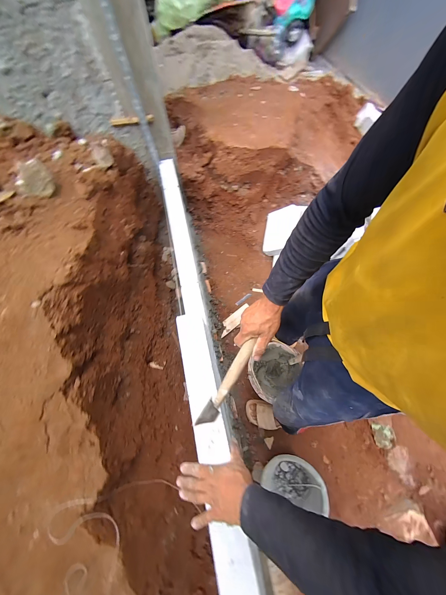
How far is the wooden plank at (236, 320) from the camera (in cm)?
133.7
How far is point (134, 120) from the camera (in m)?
1.00
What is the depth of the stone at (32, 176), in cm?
77.8
